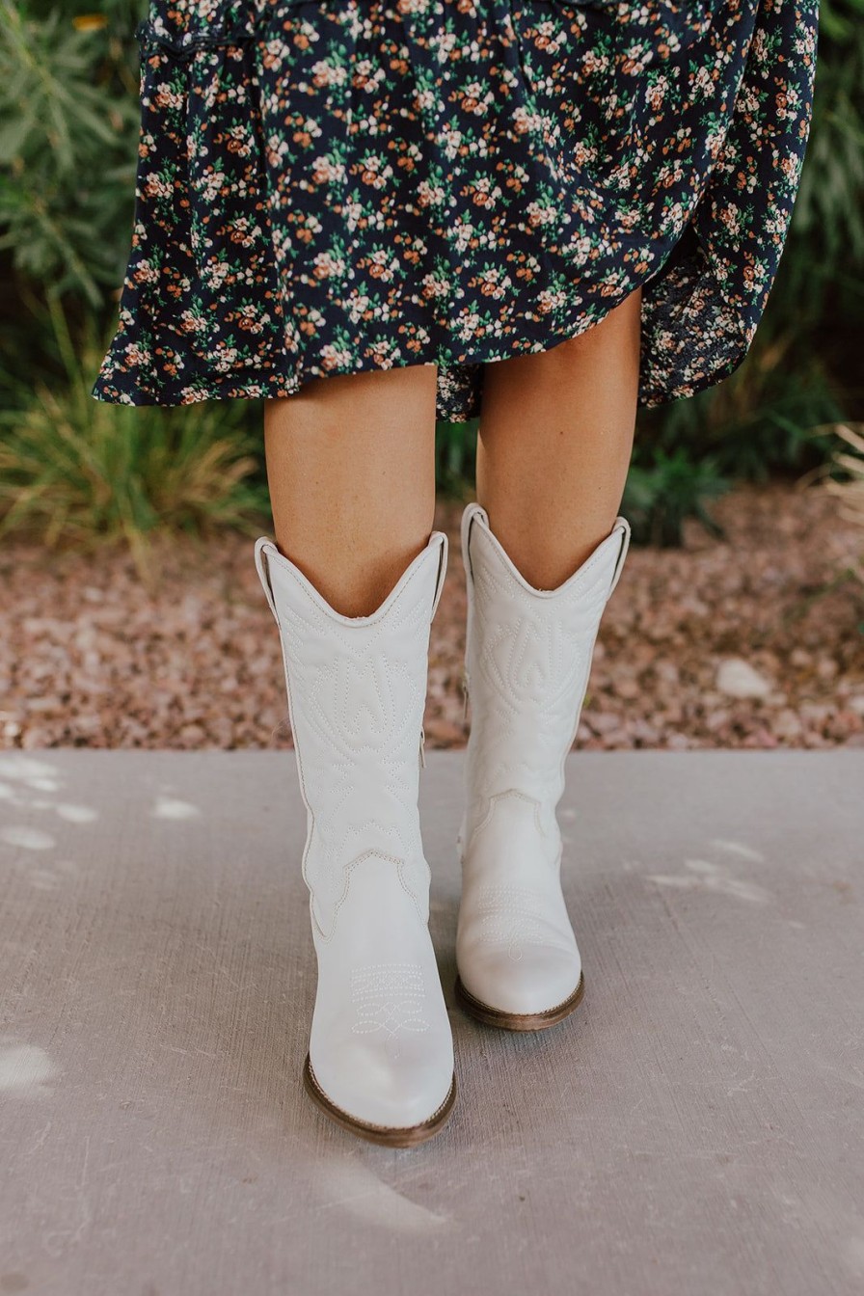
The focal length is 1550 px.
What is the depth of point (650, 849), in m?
1.298
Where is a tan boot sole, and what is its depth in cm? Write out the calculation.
Position in the image: (378, 1130)
Endpoints: (306, 1092), (438, 1130)
Apparent span = √((438 − 306)² + (1130 − 1092)²) = 137 px
True span ≈ 8.5 cm
Distance = focal length × true span / apparent span = 1550 × 8.5 / 137 = 96.2 cm
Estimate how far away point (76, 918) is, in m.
1.177
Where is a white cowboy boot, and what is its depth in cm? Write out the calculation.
Position in the image: (369, 848)
Endpoints: (271, 542), (391, 1144)
Apparent span = √((391 − 271)² + (1144 − 542)²) = 614 px
True span ≈ 39.4 cm
Distance = focal length × true span / apparent span = 1550 × 39.4 / 614 = 99.5 cm
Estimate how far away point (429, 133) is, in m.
0.876
